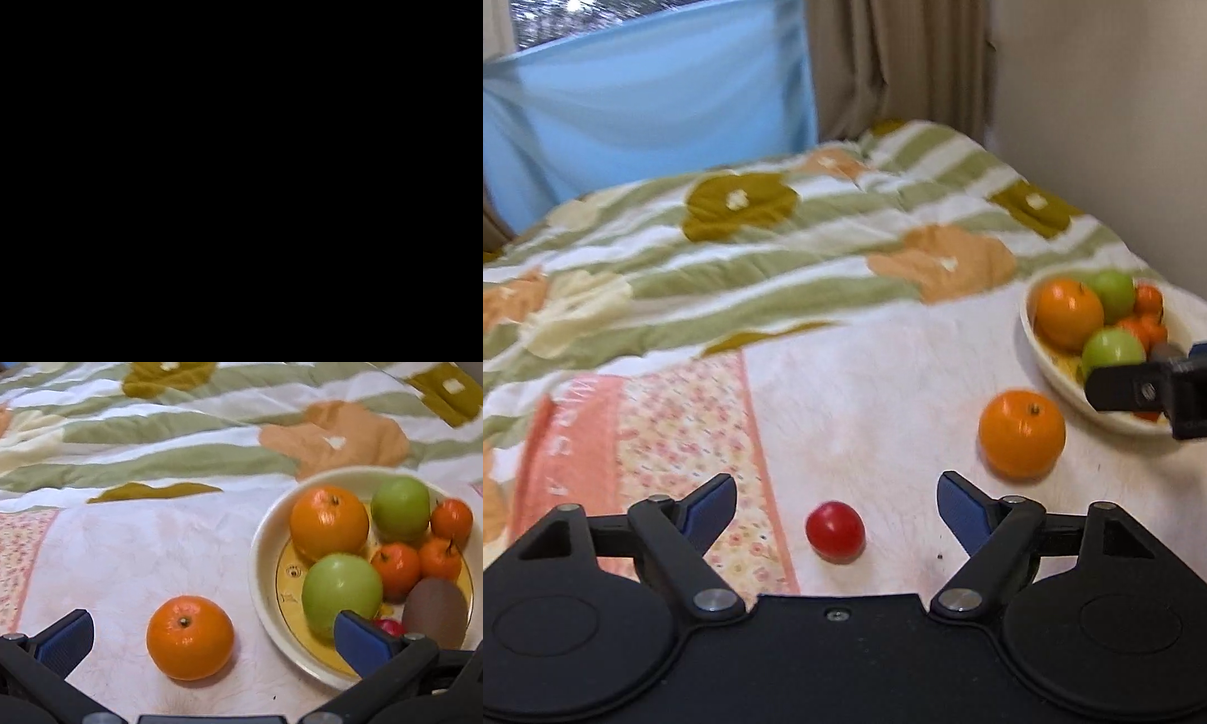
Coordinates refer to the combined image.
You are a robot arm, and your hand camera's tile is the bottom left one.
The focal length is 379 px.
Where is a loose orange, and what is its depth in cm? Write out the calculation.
Position in the image: (189, 636)
Endpoints: (145, 638), (234, 638)
Size in the image = 234 − 145 = 89 px
Physical size ≈ 5.7 cm
Distance from the camera = focal length × physical size / size in the image = 379 × 5.7 / 89 = 24.3 cm
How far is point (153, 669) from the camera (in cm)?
25.3
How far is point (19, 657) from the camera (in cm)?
7.7
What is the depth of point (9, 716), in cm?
5.2
